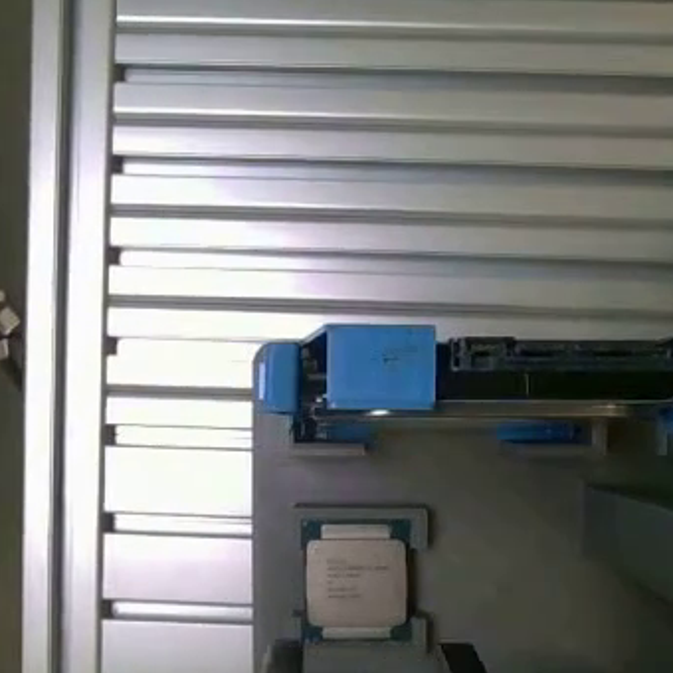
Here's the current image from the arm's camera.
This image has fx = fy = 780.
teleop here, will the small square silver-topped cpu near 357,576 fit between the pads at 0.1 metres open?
yes

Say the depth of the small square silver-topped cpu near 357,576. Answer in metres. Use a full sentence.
The distance from the camera to the small square silver-topped cpu near 357,576 comes out to 0.328 metres.

